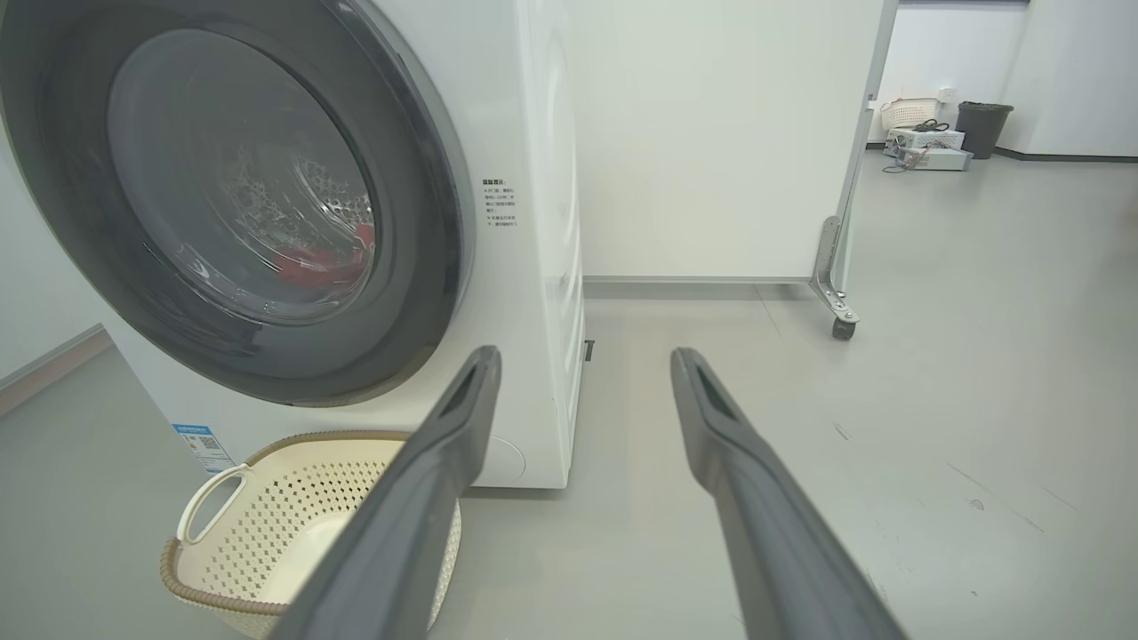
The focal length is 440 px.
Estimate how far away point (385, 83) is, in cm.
32.4
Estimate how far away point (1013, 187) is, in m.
1.940
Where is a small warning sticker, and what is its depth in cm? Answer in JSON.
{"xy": [199, 438], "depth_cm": 62.3}
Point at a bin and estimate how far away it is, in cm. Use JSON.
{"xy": [981, 118], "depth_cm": 236.9}
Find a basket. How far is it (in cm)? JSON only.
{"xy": [238, 567], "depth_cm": 50.7}
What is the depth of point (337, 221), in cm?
43.2
